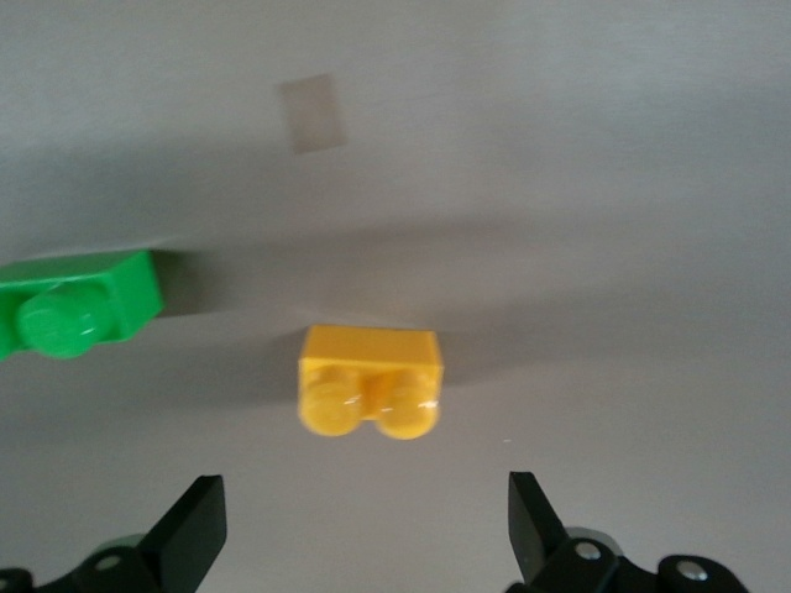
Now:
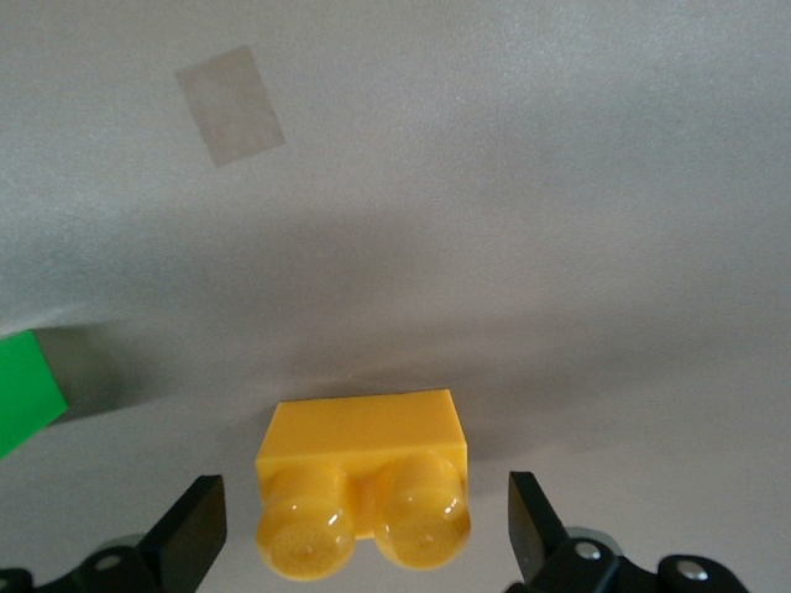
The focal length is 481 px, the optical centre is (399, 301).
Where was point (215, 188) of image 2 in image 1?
[291, 168]
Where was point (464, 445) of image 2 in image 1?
[441, 367]
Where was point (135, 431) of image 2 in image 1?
[208, 331]
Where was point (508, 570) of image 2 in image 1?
[456, 464]
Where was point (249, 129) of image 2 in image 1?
[321, 131]
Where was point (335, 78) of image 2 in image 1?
[387, 104]
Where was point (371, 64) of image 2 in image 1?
[413, 98]
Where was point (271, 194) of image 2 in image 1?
[330, 178]
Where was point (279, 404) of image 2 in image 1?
[314, 326]
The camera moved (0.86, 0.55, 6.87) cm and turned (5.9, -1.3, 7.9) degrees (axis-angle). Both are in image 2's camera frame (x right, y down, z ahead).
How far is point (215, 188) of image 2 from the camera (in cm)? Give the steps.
In image 1: (291, 168)
Lens distortion: small
Corrected for the turn = (291, 168) rotated by (-5.9, 1.3, -7.9) degrees = (291, 235)
Parallax in x = 291 - 215 = 76 px
Pixels from centre = 291 - 399 = -108 px
Depth = (focal length × move right - pixels from centre × move ahead) / parallax = (481 × 0.86 - (-108) × 6.87) / 76 = (413.66 - (-741.96)) / 76 = 1155.62 / 76 = 15.2 cm
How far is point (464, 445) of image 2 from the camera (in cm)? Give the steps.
In image 1: (441, 367)
Lens distortion: small
Corrected for the turn = (441, 367) rotated by (-5.9, 1.3, -7.9) degrees = (465, 411)
Parallax in y = 411 - 445 = -34 px
Pixels from centre = 411 - 301 = 110 px
Depth = (focal length × move down - pixels from centre × move ahead) / parallax = (481 × 0.55 - 110 × 6.87) / (-34) = (264.55 - 755.7) / (-34) = -491.15 / (-34) = 14.4 cm
